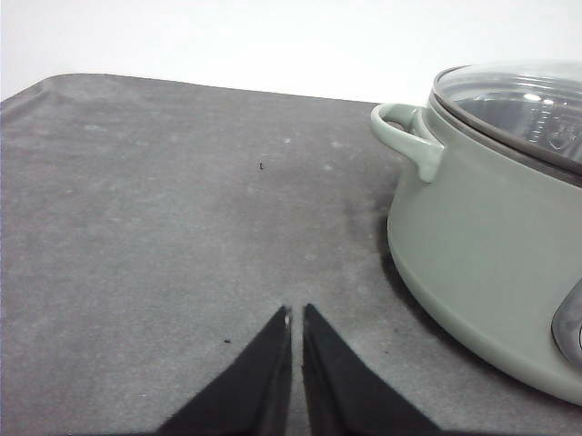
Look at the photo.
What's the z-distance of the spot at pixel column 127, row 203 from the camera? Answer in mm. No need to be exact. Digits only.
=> 375
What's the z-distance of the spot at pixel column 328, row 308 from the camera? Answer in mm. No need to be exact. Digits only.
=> 292
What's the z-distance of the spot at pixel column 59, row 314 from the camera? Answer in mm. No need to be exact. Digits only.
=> 261
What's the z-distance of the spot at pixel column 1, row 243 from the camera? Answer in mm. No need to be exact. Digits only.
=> 311
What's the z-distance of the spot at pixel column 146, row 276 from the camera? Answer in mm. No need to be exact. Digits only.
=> 299
